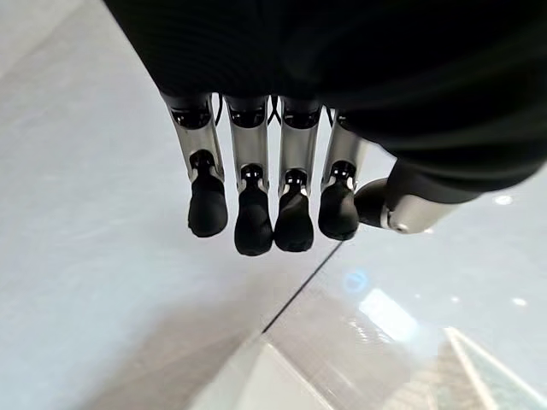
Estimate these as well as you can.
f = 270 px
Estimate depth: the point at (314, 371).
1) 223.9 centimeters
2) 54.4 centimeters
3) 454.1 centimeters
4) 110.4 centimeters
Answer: 2)
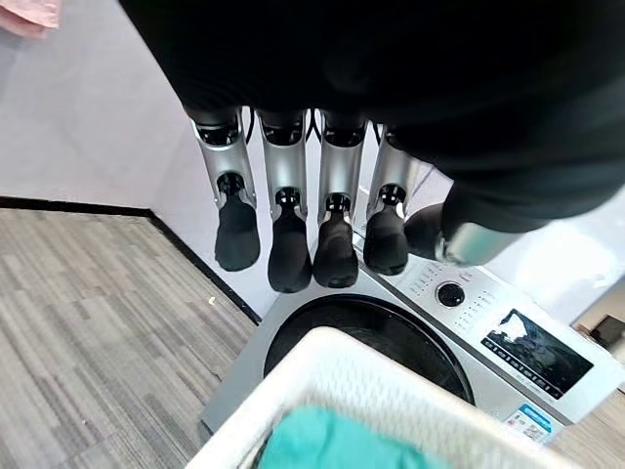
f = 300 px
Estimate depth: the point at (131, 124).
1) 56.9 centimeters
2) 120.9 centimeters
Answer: 2)
